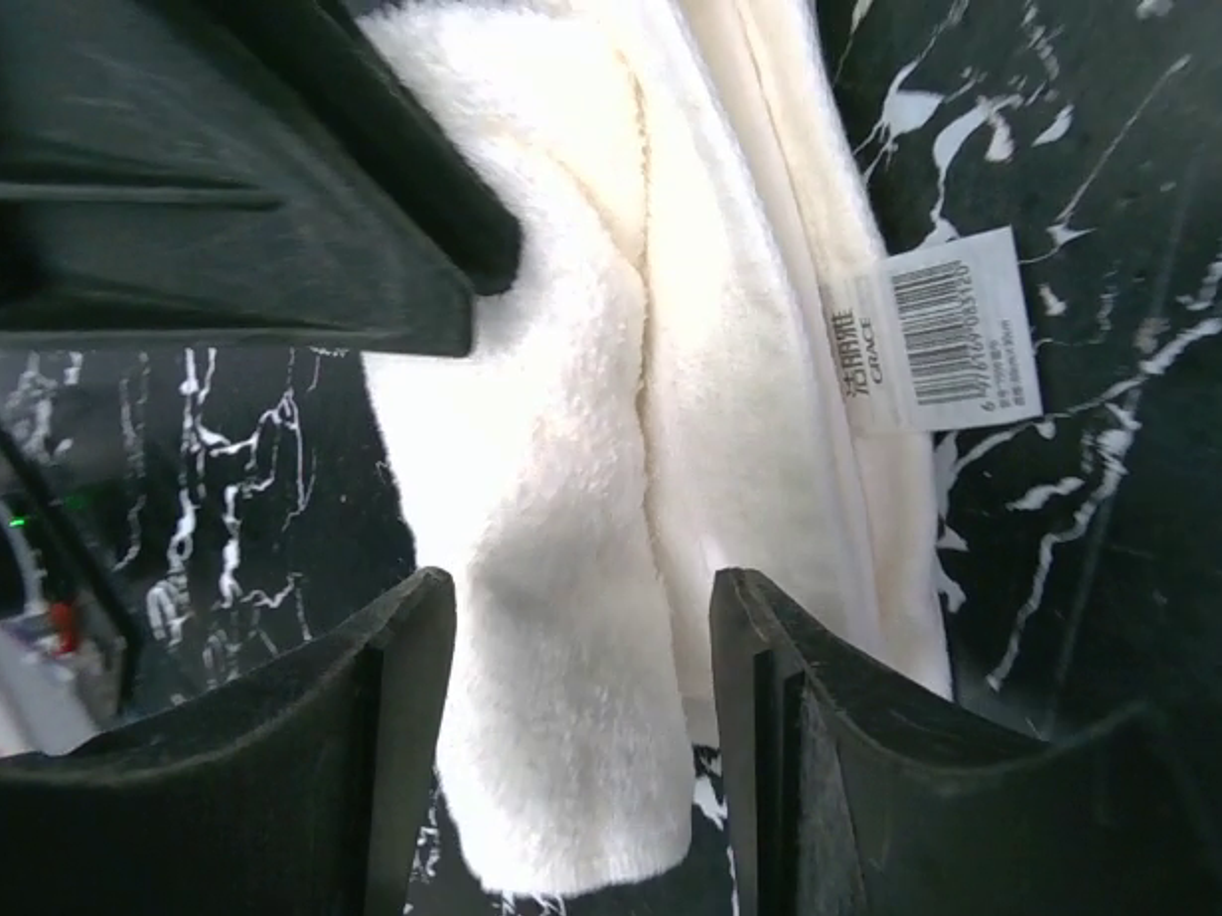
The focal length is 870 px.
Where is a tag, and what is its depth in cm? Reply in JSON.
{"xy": [928, 322], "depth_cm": 14.8}
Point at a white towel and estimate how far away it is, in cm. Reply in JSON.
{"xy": [624, 458], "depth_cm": 16.6}
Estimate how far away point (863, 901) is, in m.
0.064
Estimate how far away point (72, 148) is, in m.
0.122
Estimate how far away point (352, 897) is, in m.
0.091
